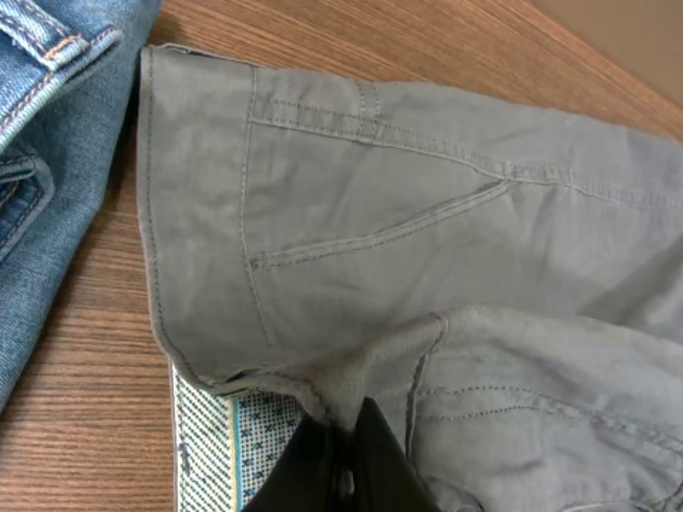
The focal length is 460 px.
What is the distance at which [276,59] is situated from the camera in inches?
7.89

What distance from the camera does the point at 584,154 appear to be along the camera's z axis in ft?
0.956

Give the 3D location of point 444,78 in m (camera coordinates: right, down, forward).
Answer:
(0.056, -0.096, 0.248)

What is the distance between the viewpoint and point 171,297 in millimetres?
162

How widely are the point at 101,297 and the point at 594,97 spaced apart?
32.7 cm

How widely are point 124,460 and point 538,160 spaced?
250 mm

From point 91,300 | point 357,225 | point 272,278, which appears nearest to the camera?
point 91,300

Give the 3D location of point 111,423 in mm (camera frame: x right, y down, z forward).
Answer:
(-74, 54, 150)

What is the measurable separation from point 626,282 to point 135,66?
30.0cm

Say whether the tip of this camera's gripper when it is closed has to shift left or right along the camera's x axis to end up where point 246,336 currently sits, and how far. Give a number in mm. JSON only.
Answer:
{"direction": "left", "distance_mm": 36}

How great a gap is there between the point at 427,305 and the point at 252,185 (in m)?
0.097

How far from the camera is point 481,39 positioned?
0.268m

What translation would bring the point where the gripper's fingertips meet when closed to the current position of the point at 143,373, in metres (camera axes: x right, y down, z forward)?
(-0.068, 0.006, 0.061)

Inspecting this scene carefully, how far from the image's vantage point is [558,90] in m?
0.297

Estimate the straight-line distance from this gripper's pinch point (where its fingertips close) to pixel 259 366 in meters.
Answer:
0.085

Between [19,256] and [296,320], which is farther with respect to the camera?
[296,320]

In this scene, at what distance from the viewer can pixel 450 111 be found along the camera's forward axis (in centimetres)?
23.8

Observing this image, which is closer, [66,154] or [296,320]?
[66,154]

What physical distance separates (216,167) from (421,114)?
0.108 metres

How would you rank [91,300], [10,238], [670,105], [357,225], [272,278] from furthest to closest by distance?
[670,105] → [357,225] → [272,278] → [91,300] → [10,238]

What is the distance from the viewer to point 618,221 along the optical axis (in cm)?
29.8

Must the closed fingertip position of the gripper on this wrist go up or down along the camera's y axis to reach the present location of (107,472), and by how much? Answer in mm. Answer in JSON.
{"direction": "down", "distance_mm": 35}

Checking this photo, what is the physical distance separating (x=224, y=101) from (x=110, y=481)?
0.452 feet

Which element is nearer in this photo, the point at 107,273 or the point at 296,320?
the point at 107,273

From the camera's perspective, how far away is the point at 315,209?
194mm

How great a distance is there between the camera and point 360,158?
20.5cm

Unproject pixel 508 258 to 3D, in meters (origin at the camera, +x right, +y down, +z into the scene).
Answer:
(0.089, 0.001, 0.244)
